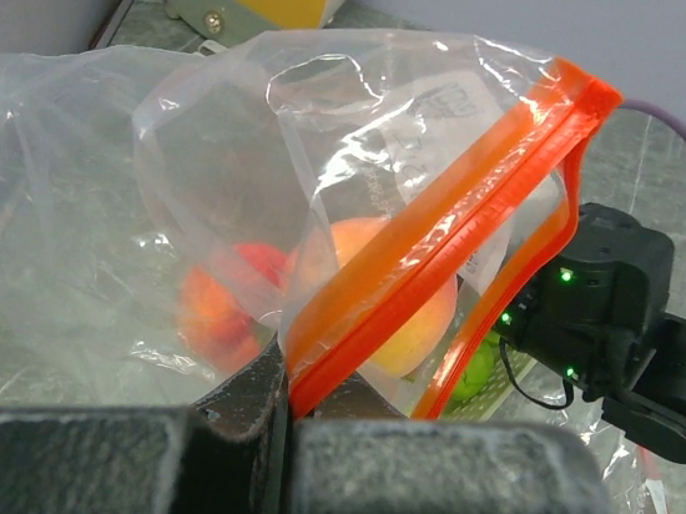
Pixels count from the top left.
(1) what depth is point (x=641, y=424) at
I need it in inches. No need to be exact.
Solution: Approx. 11 inches
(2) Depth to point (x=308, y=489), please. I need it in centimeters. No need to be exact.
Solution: Approx. 3 centimeters
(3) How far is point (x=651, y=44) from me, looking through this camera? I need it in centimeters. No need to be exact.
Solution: Approx. 69 centimeters
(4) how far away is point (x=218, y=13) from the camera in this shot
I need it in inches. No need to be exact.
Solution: Approx. 21 inches
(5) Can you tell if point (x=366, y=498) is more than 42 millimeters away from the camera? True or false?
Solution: False
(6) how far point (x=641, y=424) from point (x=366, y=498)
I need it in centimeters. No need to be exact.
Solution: Approx. 33 centimeters
